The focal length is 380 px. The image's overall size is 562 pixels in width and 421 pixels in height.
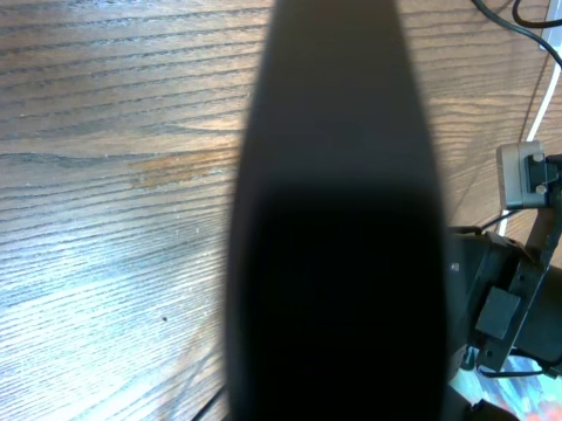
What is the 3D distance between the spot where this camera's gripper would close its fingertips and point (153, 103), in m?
0.153

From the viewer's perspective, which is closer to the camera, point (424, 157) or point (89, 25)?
point (89, 25)

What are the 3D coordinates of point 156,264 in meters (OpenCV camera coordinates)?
(-0.074, 0.033, 0.236)

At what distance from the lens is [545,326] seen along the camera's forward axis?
19.7 centimetres

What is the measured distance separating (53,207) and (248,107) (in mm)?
114

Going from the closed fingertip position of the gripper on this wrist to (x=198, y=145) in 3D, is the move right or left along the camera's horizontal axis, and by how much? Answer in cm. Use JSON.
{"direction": "left", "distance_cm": 5.4}

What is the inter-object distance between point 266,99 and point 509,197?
6.18 inches

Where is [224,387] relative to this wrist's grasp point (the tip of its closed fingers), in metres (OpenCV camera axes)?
(-0.053, 0.110, 0.219)

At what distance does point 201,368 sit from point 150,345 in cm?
5.4

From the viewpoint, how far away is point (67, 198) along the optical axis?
19.4 cm

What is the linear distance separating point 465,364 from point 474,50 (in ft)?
0.880

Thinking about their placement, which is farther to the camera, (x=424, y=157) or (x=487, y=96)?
(x=487, y=96)

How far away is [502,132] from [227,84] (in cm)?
34.4

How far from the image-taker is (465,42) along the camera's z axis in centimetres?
31.4

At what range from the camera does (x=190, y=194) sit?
0.229 meters

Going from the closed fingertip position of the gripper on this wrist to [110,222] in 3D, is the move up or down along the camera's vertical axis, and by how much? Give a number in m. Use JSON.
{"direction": "up", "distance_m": 0.027}

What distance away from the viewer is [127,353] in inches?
9.83

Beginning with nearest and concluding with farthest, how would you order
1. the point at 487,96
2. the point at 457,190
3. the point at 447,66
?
the point at 447,66
the point at 487,96
the point at 457,190

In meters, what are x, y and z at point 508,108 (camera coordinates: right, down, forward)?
(0.252, -0.114, 0.398)

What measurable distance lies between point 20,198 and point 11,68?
0.057 m

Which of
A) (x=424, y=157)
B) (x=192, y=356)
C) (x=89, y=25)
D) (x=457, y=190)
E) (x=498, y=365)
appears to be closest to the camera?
(x=89, y=25)

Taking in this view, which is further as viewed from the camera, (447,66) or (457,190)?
(457,190)

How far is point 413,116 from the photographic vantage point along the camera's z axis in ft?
1.022

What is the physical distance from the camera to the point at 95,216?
20.5cm

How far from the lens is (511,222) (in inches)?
20.61

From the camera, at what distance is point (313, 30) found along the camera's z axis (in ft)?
0.752

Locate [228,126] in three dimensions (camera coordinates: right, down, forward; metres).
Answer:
(-0.030, -0.049, 0.225)
